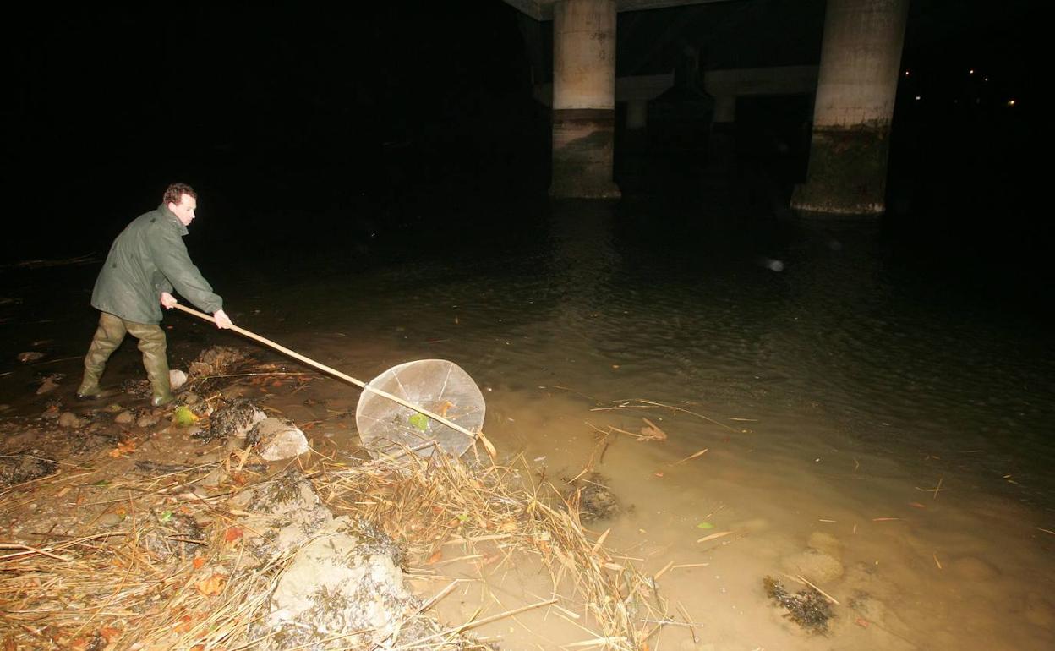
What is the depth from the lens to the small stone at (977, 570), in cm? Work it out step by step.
Opposite edges: (951, 564), (998, 575)
True size across the view ≈ 26.3 cm
Apparent size = √((998 − 951)² + (575 − 564)²) = 48 px
Focal length ≈ 610 px
Distance = focal length × true size / apparent size = 610 × 26.3 / 48 = 334.2 cm
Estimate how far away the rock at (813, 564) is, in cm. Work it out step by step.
Opposite edges: (786, 557), (842, 575)
True size across the view ≈ 32.7 cm
Apparent size = √((842 − 786)² + (575 − 557)²) = 59 px
Distance = focal length × true size / apparent size = 610 × 32.7 / 59 = 338.1 cm
